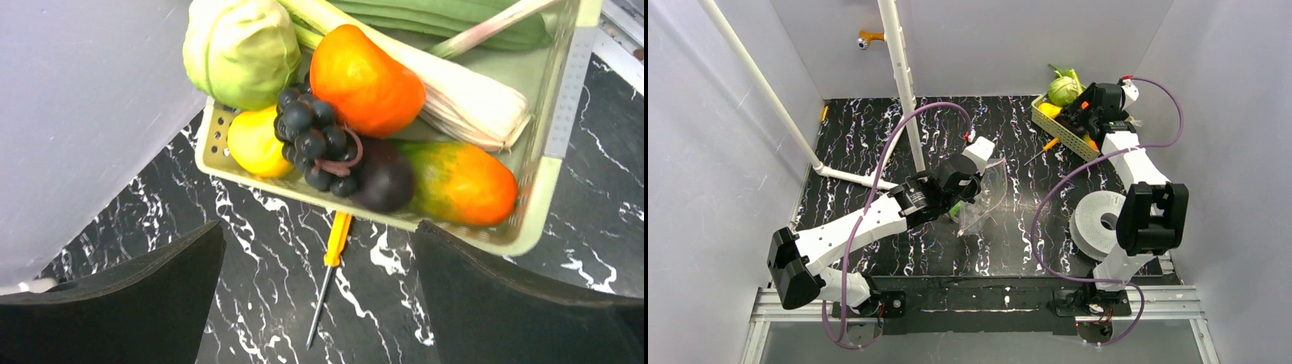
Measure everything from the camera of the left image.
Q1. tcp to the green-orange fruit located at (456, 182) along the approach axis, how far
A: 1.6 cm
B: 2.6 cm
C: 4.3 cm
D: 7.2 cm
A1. D

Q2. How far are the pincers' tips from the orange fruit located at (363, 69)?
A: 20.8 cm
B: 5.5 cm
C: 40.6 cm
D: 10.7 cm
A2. D

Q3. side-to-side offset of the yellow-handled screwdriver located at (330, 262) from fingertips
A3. Right 1.1 cm

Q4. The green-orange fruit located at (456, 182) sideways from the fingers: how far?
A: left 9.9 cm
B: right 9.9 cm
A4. B

